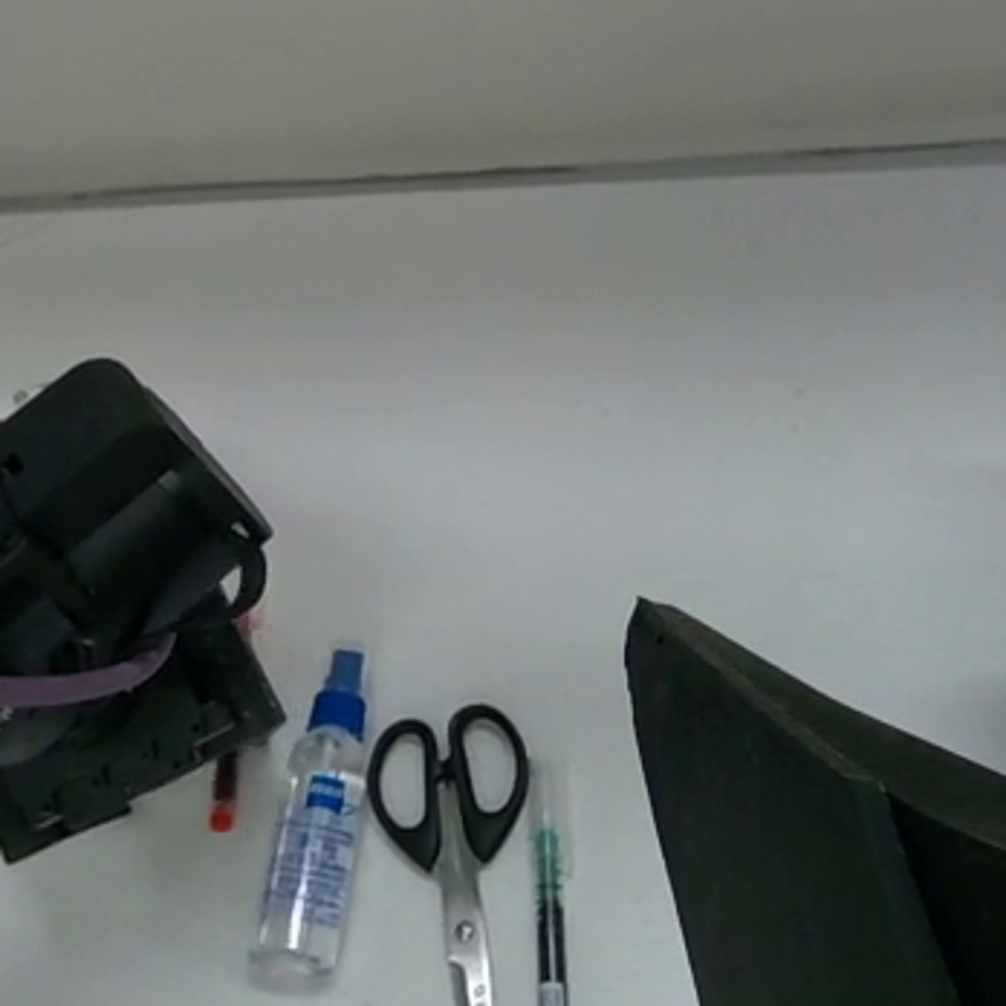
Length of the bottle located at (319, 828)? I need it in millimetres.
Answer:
133
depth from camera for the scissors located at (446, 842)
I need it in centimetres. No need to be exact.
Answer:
43
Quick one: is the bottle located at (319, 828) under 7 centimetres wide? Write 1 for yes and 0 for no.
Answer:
1
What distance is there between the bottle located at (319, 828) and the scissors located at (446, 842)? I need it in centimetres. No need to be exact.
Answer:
5
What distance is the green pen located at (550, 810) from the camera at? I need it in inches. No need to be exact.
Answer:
17
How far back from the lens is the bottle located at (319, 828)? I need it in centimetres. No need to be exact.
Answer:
43
